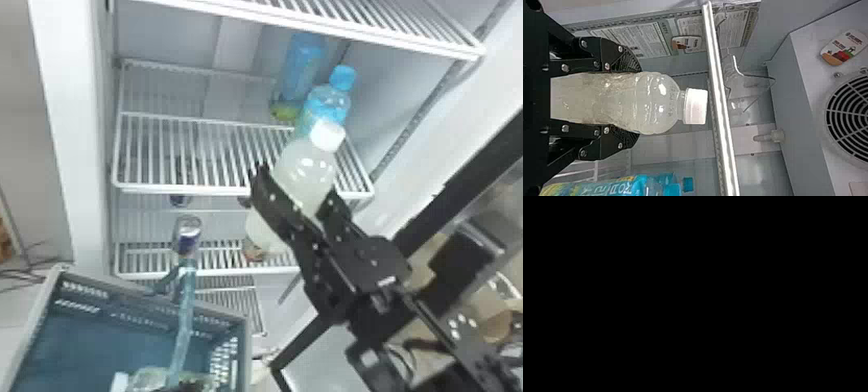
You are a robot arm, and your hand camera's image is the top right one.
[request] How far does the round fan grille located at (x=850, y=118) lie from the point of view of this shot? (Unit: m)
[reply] about 0.312 m
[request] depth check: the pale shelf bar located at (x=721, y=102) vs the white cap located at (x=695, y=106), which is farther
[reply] the pale shelf bar
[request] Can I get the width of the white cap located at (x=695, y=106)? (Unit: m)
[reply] about 0.018 m
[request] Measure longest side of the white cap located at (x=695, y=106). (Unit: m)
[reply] about 0.028 m
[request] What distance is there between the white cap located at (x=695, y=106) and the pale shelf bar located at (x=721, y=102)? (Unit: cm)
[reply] about 9.8 cm
